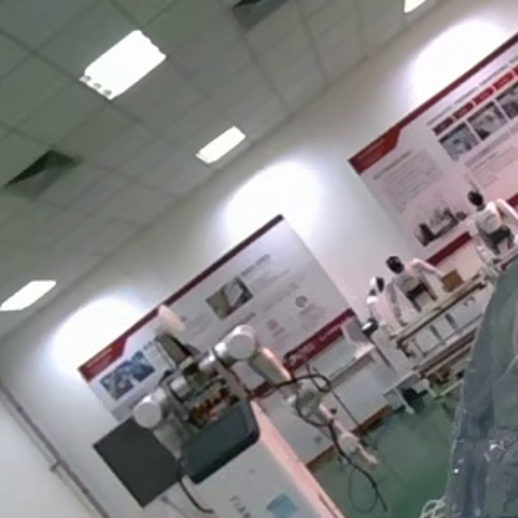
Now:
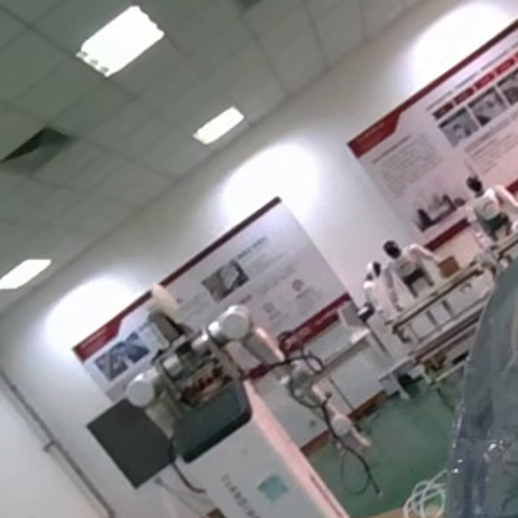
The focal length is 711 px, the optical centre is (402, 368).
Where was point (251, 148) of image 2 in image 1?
[254, 167]
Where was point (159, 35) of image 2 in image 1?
[161, 57]
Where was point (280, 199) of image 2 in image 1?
[282, 216]
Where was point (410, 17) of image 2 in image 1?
[408, 34]
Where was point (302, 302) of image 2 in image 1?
[305, 318]
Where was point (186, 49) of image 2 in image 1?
[188, 71]
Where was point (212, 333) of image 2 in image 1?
[218, 353]
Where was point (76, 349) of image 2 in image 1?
[82, 369]
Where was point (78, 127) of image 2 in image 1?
[82, 149]
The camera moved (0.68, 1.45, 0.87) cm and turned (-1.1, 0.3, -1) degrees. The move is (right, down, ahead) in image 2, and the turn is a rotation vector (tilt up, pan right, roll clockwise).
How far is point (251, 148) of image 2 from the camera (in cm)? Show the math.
Same point in image 1: (254, 167)
Lens distortion: small
With the camera's turn undone = (254, 167) rotated by (1.1, -0.3, 1) degrees = (253, 149)
Shift in x = 253 - 251 = 2 px, too small to triangulate
Depth by eye: about 939.7 cm
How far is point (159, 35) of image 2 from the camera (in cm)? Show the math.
Same point in image 1: (161, 57)
Lens distortion: small
With the camera's turn undone = (161, 57) rotated by (1.1, -0.3, 1) degrees = (160, 36)
Shift in x = 160 - 159 = 1 px, too small to triangulate
Depth by eye: about 606.2 cm
